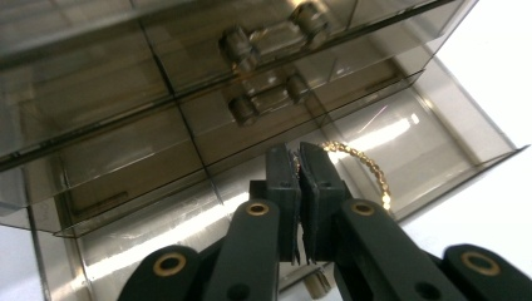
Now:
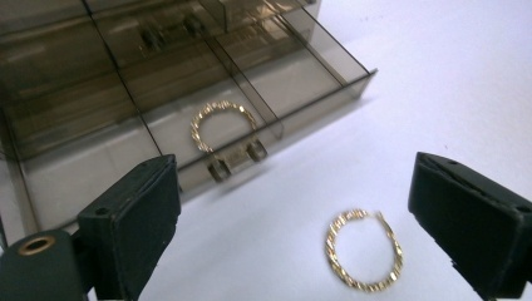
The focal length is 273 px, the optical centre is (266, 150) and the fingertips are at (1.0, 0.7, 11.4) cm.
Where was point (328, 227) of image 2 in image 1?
out of view
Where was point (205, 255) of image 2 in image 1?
out of view
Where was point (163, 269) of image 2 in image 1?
out of view
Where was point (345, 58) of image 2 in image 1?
[475, 117]
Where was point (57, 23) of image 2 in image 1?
[135, 108]
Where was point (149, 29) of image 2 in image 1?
[240, 96]
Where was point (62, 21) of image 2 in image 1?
[140, 106]
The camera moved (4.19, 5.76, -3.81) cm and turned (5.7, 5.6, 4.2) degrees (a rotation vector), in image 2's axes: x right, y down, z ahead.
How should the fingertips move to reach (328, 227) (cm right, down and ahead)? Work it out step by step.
Match in image 1: out of view, so can't triangulate
Depth ≈ 16.2 cm
Right of the camera = (x - centre x) · depth / focal length = (328 - 266) · 16.2 / 273 = 3.7 cm
Down from the camera = (y - centre y) · depth / focal length = (227 - 150) · 16.2 / 273 = 4.6 cm
From the fingertips = (right, down, depth) - fingertips = (3.7, 4.6, 16.2) - (1.0, 0.7, 11.4) = (2.7, 3.9, 4.8) cm
Between the fingers? no
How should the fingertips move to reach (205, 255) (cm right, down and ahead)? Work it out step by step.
Match in image 1: out of view, so can't triangulate
Depth ≈ 14.8 cm
Right of the camera = (x - centre x) · depth / focal length = (205 - 266) · 14.8 / 273 = -3.3 cm
Down from the camera = (y - centre y) · depth / focal length = (255 - 150) · 14.8 / 273 = 5.7 cm
From the fingertips = (right, down, depth) - fingertips = (-3.3, 5.7, 14.8) - (1.0, 0.7, 11.4) = (-4.3, 5.0, 3.4) cm
Between the fingers? no
